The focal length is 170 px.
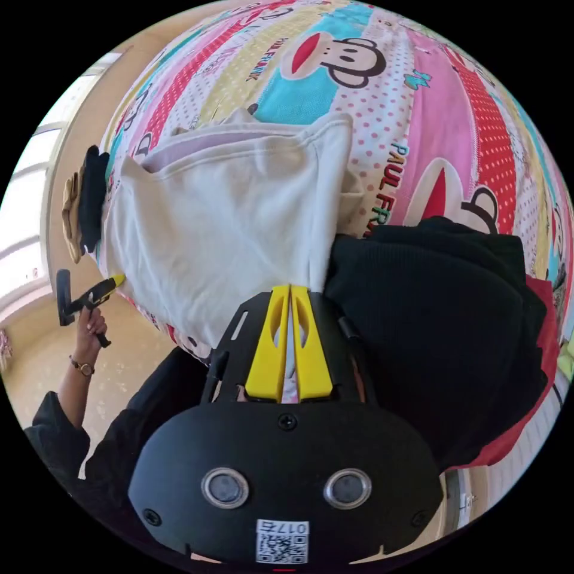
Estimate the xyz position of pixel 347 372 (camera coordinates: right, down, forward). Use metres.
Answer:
(0.026, 0.034, 0.066)

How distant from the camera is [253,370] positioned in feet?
0.219

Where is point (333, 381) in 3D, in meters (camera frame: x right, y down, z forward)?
(0.019, 0.036, 0.063)

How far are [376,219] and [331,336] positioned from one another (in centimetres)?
13.6

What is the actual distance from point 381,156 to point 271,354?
8.28 inches

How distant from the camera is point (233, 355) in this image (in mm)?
72

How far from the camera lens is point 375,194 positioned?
0.459 feet

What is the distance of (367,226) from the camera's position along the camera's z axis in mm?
153

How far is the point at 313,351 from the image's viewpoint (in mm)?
75

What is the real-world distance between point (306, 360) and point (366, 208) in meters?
0.157

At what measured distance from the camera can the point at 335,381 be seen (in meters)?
0.063

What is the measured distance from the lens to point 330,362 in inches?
2.76

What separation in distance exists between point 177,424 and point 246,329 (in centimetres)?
5.5

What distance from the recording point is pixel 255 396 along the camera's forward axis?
59 millimetres

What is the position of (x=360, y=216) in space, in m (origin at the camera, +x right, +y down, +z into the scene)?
(0.075, -0.080, 0.152)

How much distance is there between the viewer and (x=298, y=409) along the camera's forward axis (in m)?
0.048

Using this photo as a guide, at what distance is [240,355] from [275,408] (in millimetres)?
32

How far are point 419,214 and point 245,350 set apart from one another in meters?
0.200
